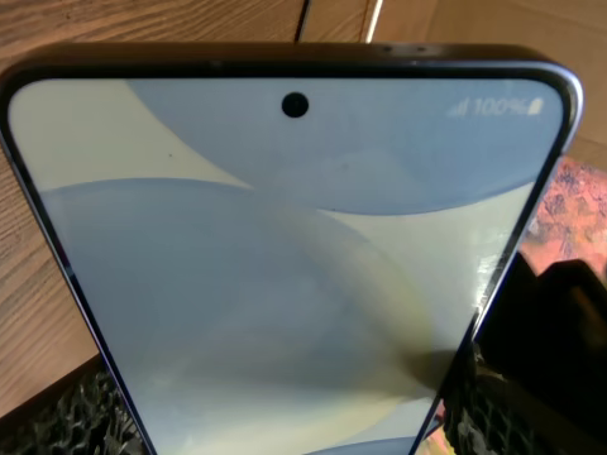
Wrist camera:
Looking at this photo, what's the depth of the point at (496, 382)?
About 79 millimetres

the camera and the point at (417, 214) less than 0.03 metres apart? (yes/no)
No

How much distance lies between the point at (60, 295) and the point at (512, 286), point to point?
About 226 millimetres

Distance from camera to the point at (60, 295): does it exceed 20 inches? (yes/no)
No

